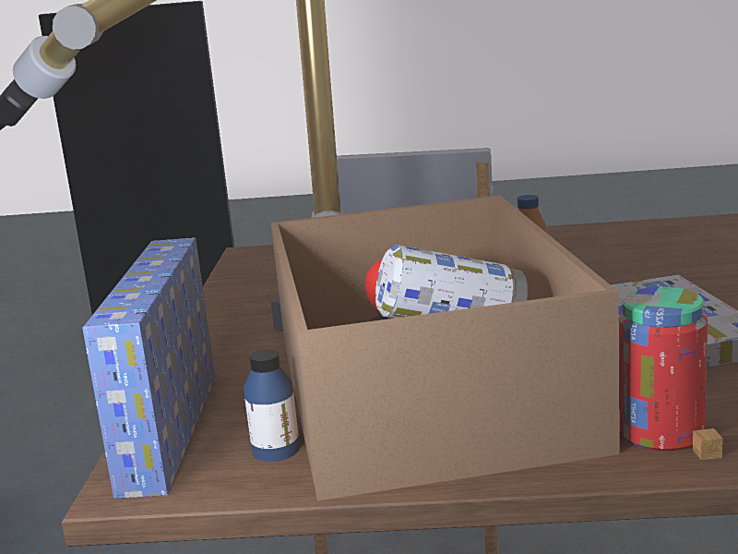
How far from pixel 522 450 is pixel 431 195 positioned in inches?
56.32

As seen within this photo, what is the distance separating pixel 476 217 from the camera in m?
1.32

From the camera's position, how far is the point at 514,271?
42.81 inches

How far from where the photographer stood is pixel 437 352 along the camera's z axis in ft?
3.08

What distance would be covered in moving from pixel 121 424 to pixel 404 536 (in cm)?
150.8

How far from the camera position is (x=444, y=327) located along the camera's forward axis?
3.057 ft

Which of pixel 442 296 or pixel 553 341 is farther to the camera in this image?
pixel 442 296

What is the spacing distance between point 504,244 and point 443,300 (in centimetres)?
28.3

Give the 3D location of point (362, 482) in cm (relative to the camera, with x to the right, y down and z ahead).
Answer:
(-0.7, 19.5, 96.7)

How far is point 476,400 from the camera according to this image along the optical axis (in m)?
0.96

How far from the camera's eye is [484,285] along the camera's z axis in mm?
1056

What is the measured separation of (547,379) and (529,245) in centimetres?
26.4

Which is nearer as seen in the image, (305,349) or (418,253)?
(305,349)

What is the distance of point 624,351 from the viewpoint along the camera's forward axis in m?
0.99

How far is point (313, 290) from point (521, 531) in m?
1.26

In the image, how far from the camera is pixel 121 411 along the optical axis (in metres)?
0.97

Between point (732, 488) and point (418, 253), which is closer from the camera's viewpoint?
point (732, 488)

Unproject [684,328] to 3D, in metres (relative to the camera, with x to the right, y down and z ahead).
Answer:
(0.296, 0.048, 0.957)

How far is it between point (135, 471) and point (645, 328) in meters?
0.51

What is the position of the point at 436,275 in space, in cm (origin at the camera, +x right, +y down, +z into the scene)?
(7.0, -0.1, 104.4)

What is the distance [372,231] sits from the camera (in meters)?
1.30
